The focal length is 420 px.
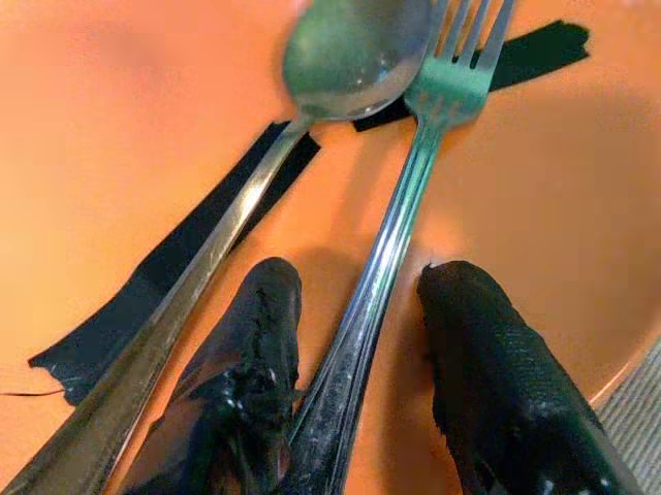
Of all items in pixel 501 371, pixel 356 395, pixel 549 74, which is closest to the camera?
pixel 501 371

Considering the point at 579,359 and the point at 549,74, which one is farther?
the point at 549,74

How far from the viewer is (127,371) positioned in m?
0.099

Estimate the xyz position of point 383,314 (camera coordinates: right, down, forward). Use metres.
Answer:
(0.012, 0.017, 0.099)

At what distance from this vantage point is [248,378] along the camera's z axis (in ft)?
0.207

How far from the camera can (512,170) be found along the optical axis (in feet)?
0.372

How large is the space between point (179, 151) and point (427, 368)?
9.5 cm

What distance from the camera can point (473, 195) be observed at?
112 millimetres

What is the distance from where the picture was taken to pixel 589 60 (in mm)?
123

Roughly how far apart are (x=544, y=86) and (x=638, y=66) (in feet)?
0.087

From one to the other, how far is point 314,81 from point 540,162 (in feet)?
0.226

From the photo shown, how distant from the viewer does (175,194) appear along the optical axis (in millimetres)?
124

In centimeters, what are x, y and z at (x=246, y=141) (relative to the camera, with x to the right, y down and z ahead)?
(-2.6, -3.1, 12.7)

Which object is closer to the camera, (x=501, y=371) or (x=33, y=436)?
(x=501, y=371)

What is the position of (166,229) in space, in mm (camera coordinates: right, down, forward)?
(-47, -4, 120)

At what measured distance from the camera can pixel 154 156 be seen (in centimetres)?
12.9

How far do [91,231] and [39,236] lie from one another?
1.5cm

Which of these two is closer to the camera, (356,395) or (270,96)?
(356,395)

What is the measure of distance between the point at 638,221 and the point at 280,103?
10.3 cm

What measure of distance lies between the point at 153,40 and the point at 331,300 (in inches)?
4.26

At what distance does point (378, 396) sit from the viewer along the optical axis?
0.310 ft

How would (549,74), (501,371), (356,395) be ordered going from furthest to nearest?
(549,74)
(356,395)
(501,371)

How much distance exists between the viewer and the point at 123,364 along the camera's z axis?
0.331 ft
